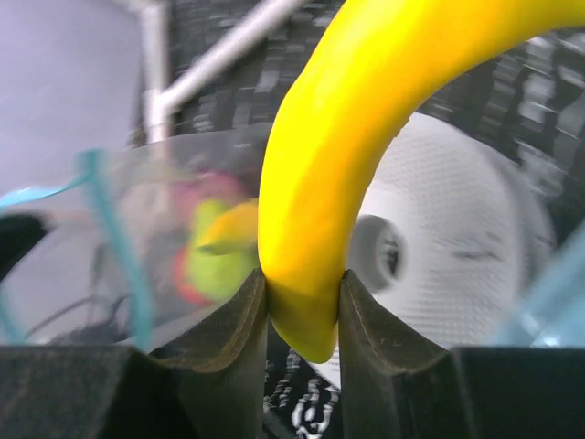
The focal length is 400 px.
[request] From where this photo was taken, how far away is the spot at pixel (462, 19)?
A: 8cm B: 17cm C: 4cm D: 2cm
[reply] A
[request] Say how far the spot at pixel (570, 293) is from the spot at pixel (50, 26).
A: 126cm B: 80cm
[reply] B
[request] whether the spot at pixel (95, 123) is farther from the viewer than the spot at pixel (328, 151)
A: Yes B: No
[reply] A
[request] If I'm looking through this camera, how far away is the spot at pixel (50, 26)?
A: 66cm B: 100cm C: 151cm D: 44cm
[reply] A
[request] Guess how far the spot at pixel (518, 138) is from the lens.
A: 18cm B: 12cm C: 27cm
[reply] C
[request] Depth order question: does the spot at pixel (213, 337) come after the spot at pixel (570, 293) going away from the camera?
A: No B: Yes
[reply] A
